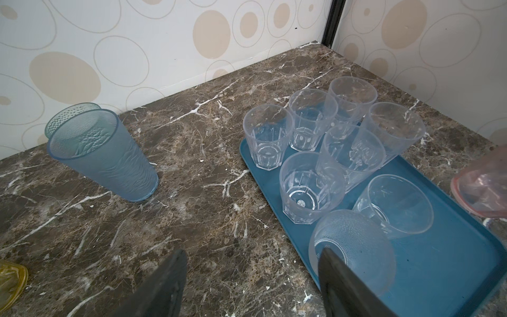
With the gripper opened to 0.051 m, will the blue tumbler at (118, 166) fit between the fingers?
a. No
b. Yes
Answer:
a
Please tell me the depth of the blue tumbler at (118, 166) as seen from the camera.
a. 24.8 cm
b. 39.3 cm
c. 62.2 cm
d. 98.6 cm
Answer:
a
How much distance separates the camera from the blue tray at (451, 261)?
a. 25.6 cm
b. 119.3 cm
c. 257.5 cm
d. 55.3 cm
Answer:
a
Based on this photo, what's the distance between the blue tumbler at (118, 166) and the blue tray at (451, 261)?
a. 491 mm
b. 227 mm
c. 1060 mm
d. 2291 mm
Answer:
a
